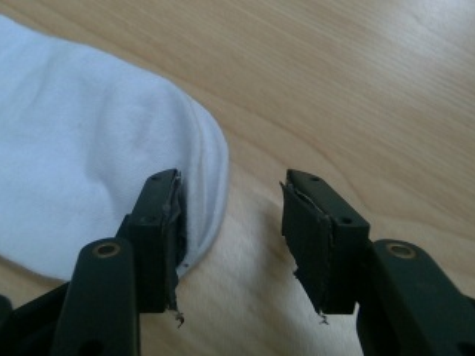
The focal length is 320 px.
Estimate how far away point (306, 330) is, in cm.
10.2
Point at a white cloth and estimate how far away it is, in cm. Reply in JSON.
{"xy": [37, 128], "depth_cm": 11.0}
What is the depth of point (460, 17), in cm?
16.1
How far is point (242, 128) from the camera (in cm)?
13.0
